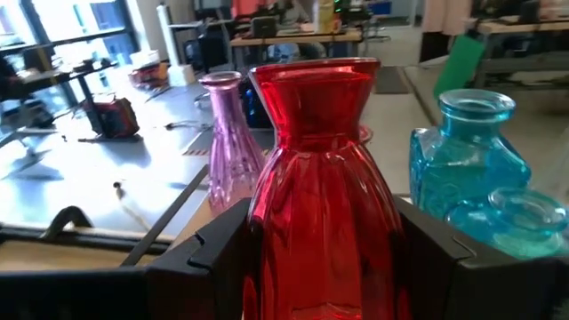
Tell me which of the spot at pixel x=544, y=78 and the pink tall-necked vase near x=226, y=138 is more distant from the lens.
The spot at pixel x=544, y=78 is further away.
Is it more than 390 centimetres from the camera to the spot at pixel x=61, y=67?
no
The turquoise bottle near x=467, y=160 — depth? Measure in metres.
About 0.192 metres from the camera.
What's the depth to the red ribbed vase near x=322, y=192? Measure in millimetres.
76 millimetres from the camera.
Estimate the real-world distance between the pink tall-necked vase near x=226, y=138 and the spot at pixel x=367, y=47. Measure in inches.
About 209.4 inches apart.
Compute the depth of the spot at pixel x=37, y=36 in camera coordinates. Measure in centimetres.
About 343.4 centimetres.
